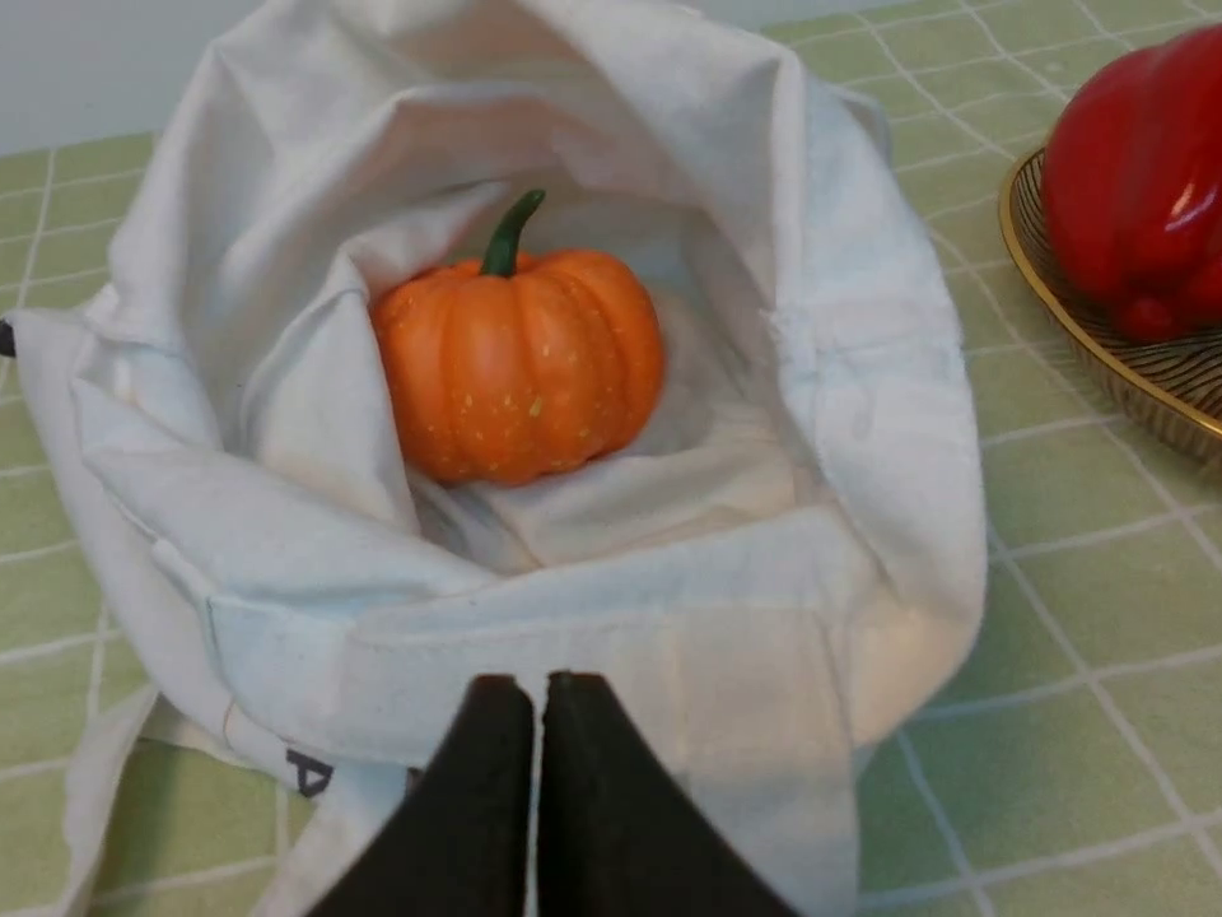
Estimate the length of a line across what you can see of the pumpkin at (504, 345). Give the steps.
Physical size ~ 6.5 cm
Endpoints: (451, 265), (585, 465)
Apparent size = sqrt((585 - 451)**2 + (465 - 265)**2) = 241 px
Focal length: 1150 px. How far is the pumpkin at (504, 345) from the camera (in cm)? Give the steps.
Depth = focal length * physical size / apparent size = 1150 * 6.5 / 241 = 31.0 cm
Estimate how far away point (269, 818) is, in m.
0.265
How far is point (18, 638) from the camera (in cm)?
31.5
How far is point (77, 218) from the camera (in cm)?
48.2
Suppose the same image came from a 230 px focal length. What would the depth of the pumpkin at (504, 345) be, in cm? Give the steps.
Depth = focal length * physical size / apparent size = 230 * 6.5 / 241 = 6.2 cm
